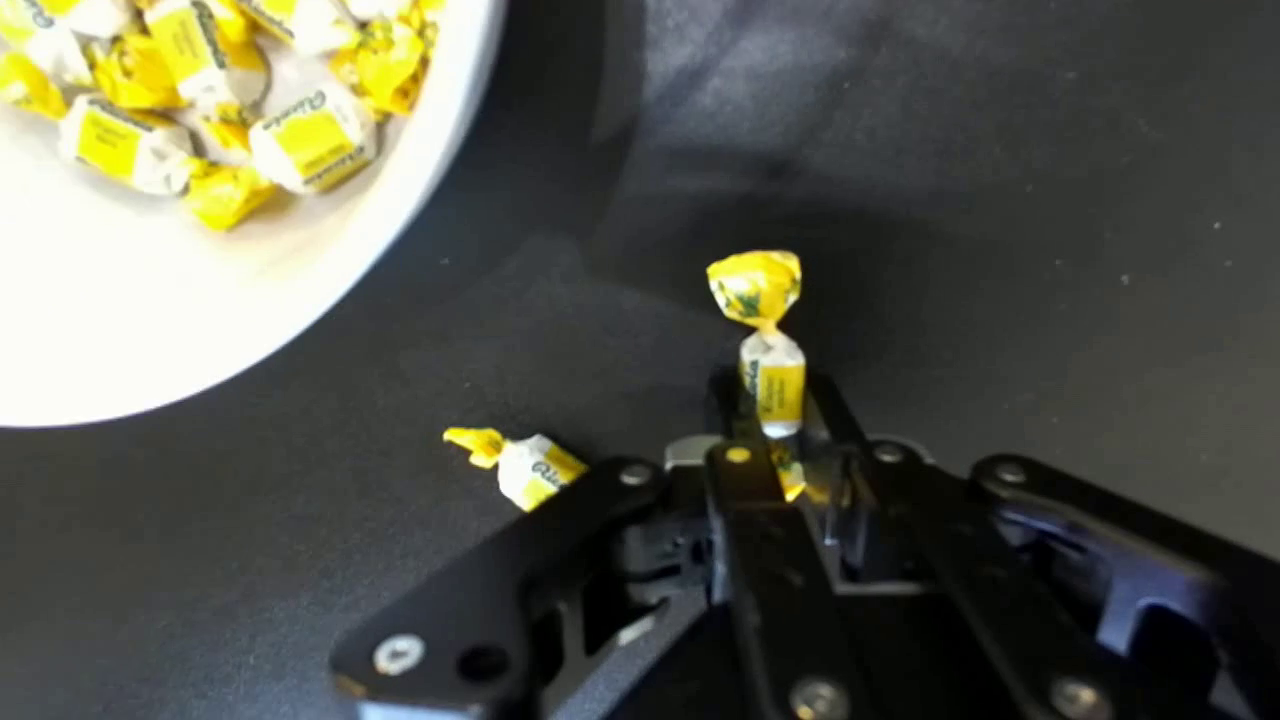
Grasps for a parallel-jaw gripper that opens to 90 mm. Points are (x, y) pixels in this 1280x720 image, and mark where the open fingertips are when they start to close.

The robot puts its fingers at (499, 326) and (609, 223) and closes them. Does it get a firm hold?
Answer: No

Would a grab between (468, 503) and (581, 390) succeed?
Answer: Yes

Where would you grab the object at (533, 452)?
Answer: [[469, 488], [562, 392]]

